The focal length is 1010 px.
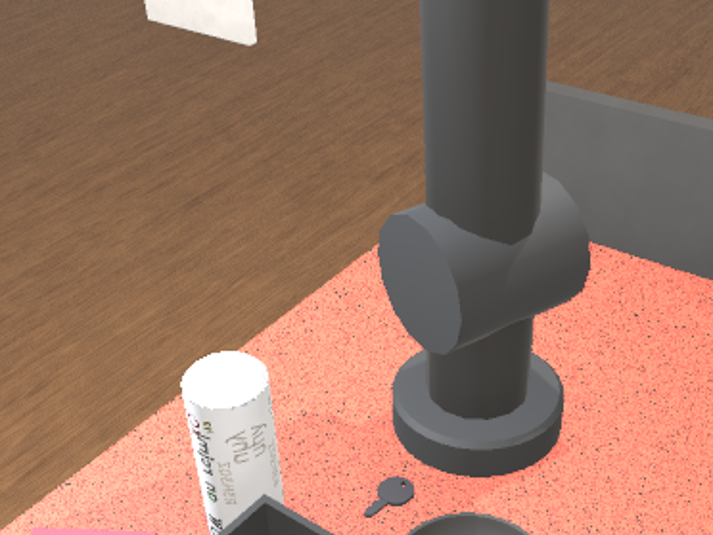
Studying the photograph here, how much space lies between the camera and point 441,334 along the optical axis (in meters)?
0.651

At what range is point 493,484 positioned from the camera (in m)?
0.704

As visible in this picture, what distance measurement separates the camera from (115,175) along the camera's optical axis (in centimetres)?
265.7

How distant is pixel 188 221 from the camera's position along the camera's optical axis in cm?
244.2

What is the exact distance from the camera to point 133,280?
7.330 ft

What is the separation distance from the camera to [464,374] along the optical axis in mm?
691

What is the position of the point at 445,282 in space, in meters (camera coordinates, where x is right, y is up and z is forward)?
(0.055, -0.010, 0.626)

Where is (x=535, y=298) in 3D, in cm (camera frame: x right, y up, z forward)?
(11.7, -2.0, 65.4)

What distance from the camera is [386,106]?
9.657 ft

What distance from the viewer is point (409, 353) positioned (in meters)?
0.834
